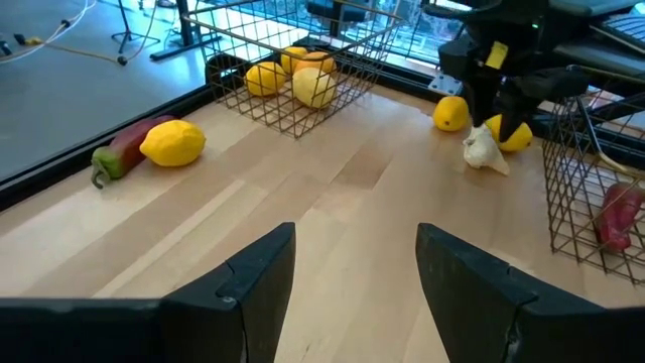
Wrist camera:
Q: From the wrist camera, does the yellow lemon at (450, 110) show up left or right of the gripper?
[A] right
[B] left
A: [A] right
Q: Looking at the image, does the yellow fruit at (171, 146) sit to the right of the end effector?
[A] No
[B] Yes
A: [A] No
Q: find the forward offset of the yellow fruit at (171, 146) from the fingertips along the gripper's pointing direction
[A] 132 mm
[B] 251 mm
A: [B] 251 mm
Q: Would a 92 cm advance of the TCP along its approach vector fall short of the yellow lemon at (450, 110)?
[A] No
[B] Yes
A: [A] No
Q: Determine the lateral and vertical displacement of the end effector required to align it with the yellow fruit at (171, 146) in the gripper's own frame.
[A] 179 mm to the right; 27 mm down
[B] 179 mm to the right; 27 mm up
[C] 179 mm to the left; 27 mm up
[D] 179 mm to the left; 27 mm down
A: [D] 179 mm to the left; 27 mm down
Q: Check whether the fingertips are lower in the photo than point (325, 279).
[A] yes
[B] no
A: [B] no
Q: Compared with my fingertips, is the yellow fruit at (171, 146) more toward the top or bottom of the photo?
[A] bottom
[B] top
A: [B] top
